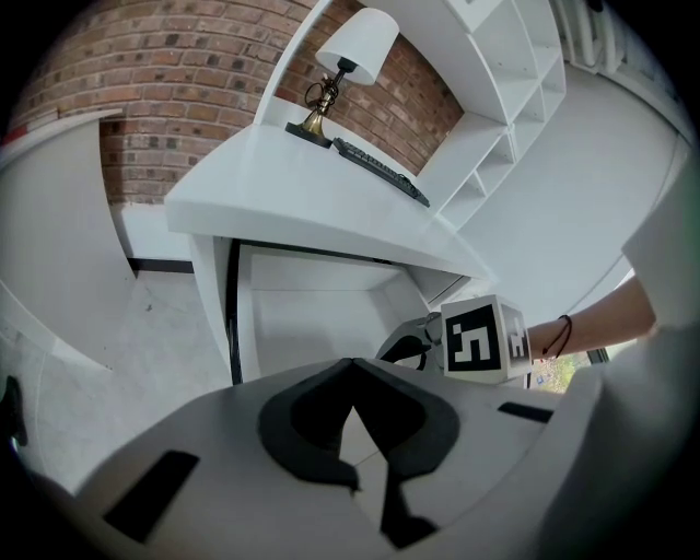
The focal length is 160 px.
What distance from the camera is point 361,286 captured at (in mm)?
360

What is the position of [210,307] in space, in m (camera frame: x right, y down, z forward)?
(-0.117, 0.025, 0.115)

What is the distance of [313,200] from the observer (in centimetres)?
9.2

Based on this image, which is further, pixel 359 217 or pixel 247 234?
pixel 359 217

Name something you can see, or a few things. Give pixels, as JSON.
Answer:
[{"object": "lamp", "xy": [347, 49]}]

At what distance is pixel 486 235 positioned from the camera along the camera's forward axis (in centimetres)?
82.0

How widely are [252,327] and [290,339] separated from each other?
0.304 ft

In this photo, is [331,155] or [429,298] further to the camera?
[429,298]

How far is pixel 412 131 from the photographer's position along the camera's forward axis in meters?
0.586

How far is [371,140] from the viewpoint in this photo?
58.1 centimetres

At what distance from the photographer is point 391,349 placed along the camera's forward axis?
0.230 m

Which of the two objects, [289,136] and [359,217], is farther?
[289,136]

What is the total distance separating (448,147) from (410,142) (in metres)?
0.180

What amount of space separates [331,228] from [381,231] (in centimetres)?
4.7

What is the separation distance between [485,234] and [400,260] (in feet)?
3.541

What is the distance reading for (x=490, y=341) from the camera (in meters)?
0.106

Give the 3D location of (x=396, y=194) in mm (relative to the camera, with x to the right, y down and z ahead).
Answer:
(115, -209, 372)

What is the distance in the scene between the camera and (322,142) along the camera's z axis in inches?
13.40
